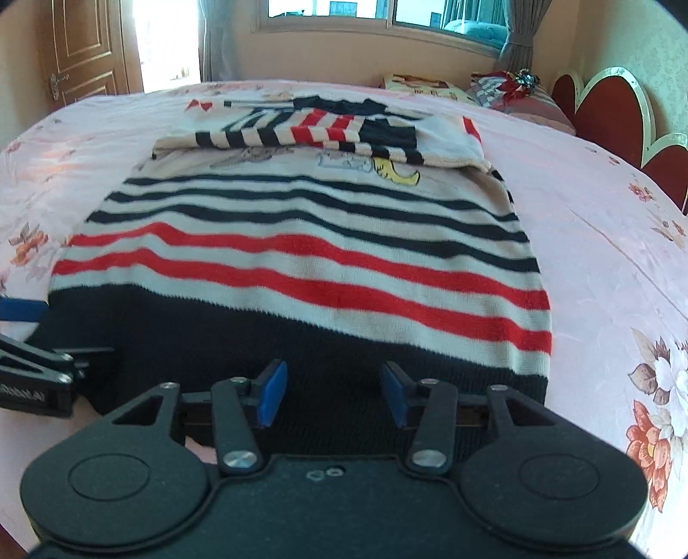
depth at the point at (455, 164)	32 cm
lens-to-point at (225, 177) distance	30 cm
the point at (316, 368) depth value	17 cm
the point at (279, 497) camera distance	5 cm
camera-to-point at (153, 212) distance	25 cm
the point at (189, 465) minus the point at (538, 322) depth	-14 cm
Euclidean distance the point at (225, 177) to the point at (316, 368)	23 cm
